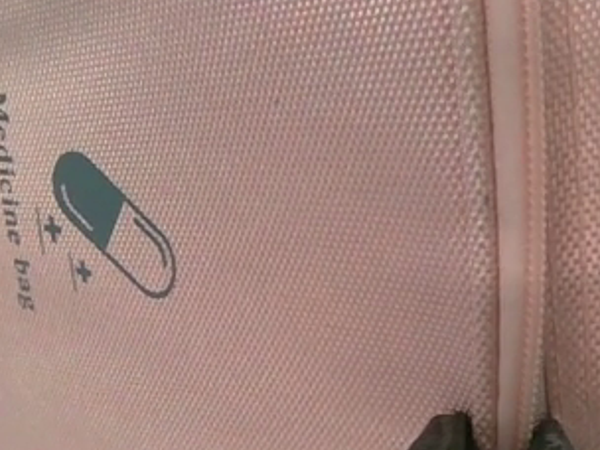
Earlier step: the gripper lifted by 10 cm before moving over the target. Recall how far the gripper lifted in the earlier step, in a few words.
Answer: 10 cm
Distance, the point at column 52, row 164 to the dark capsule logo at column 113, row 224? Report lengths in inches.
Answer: approx. 0.8 inches
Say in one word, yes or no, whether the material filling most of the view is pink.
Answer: Yes
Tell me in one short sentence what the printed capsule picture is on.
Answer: The capsule picture is on the medicine bag.
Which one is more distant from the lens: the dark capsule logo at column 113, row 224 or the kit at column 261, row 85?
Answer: the dark capsule logo
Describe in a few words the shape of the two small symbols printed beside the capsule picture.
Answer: Plus signs
